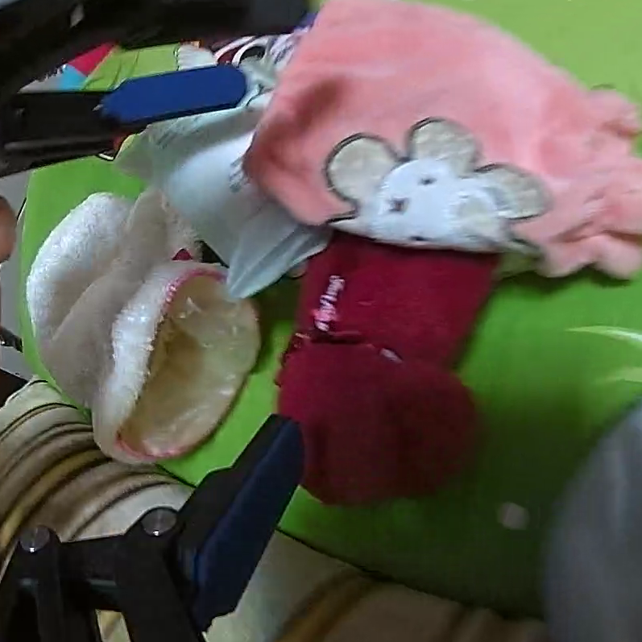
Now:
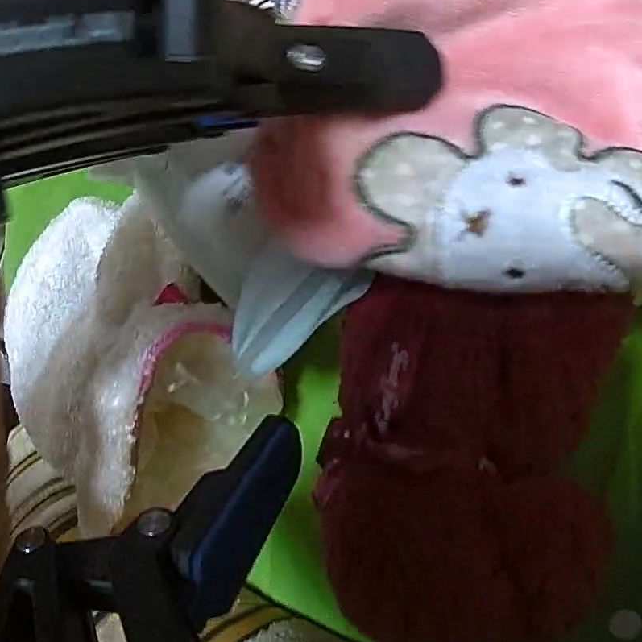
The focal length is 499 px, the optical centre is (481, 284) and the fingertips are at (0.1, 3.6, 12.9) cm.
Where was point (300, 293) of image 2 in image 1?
[279, 249]
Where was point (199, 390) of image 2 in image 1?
[201, 320]
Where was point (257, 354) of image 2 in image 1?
[245, 288]
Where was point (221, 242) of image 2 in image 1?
[221, 213]
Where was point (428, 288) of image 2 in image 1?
[366, 241]
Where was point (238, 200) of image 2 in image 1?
[238, 185]
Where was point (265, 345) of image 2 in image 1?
[251, 283]
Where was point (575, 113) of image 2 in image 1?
[477, 130]
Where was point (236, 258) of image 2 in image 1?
[233, 224]
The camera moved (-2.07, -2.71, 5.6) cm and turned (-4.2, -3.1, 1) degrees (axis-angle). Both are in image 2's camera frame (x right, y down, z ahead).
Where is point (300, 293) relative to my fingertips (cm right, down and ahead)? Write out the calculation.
Same point in image 1: (279, 249)
Lens distortion: small
Without the rotation = (279, 249) rotated by (4.2, 3.1, -1) degrees = (308, 216)
Shift in y = 216 − 293 = -77 px
Pixels from centre = 216 − 284 = -68 px
Depth = (focal length × move down − pixels from centre × move ahead) ÷ shift = (499 × (-2.71) − (-68) × 5.6) ÷ (-77) = (-1352.29 − (-380.8)) ÷ (-77) = -971.49 ÷ (-77) = 12.6 cm
Right of the camera ≈ -4.8 cm
Down from the camera ≈ 0.2 cm
From the fingertips = (right, down, depth) − fingertips = (-4.8, 0.2, 12.6) − (0.1, 3.6, 12.9) = (-4.9, -3.4, -0.3) cm
Between the fingers? no
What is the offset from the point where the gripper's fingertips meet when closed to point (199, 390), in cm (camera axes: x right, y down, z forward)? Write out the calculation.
Same point in image 1: (201, 320)
Lens distortion: significant, but it mostly cancels in the depth
Without the rotation = (201, 320) rotated by (4.2, 3.1, -1) degrees = (237, 287)
Shift in y = 287 − 390 = -103 px
Pixels from centre = 287 − 284 = 3 px
Depth = (focal length × move down − pixels from centre × move ahead) ÷ shift = (499 × (-2.71) − 3 × 5.6) ÷ (-103) = (-1352.29 − 16.8) ÷ (-103) = -1369.09 ÷ (-103) = 13.3 cm
Right of the camera ≈ -8.7 cm
Down from the camera ≈ 3.2 cm
From the fingertips = (right, down, depth) − fingertips = (-8.7, 3.2, 13.3) − (0.1, 3.6, 12.9) = (-8.8, -0.4, 0.4) cm
Between the fingers? no
